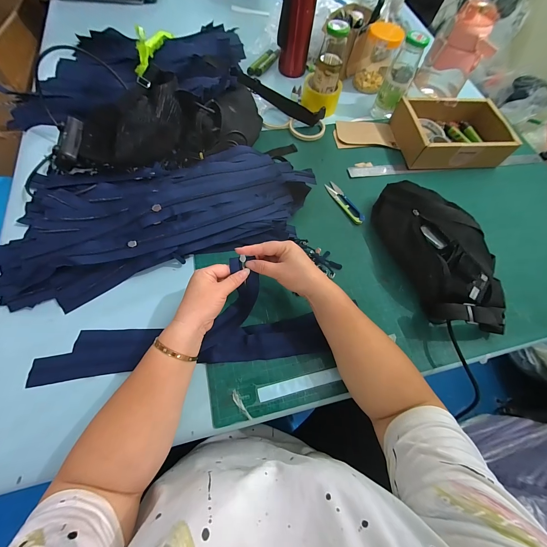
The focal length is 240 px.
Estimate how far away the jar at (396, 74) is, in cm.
58.6
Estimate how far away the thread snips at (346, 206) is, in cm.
52.7
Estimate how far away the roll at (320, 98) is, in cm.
63.1
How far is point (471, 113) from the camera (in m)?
0.561
